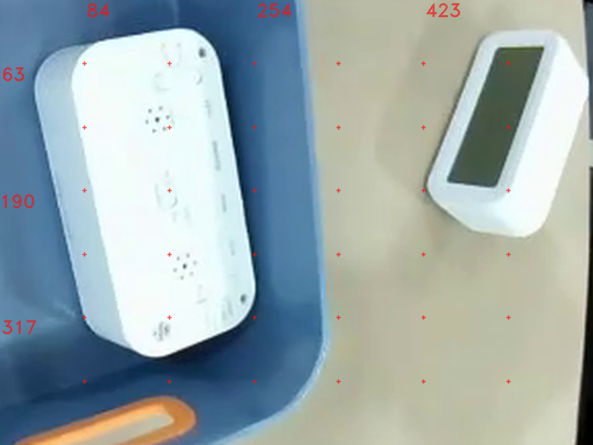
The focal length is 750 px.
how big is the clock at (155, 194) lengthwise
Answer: approximately 13.7 centimeters
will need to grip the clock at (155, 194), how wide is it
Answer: approximately 8.0 centimeters
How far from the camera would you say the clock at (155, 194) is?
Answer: approximately 31.1 centimeters
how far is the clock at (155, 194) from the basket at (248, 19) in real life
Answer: approximately 8.8 centimeters
